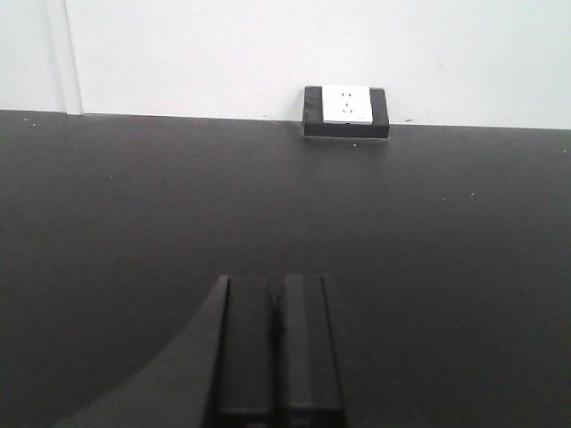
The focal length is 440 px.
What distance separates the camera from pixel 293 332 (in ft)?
0.300

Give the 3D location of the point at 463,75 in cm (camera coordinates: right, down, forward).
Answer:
(33.9, -21.4, 80.0)

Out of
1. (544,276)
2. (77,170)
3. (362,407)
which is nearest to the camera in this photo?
(362,407)

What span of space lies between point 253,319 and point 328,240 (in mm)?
380

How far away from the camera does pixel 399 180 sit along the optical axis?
612mm

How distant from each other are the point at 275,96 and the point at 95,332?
583mm

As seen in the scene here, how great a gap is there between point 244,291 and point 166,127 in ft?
2.347

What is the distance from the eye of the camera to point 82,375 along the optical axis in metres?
0.304

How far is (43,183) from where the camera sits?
22.37 inches

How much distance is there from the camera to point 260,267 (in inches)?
16.55

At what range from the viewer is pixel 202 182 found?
58.6cm

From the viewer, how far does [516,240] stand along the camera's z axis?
1.576ft

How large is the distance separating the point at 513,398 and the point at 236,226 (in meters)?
0.296

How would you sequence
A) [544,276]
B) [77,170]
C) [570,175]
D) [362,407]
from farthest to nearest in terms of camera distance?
[570,175] > [77,170] > [544,276] > [362,407]

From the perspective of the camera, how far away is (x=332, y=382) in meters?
0.077

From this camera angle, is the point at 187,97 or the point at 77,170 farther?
the point at 187,97

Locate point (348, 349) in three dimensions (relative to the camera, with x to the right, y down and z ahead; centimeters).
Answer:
(1.4, 3.1, 8.7)

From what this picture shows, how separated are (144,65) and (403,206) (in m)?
0.533

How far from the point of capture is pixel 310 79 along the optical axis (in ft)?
2.662

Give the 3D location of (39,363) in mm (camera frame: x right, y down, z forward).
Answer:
(-166, 120, 312)

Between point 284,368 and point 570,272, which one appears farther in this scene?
point 570,272

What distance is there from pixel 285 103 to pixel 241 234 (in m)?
0.423

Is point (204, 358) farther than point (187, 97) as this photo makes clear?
No
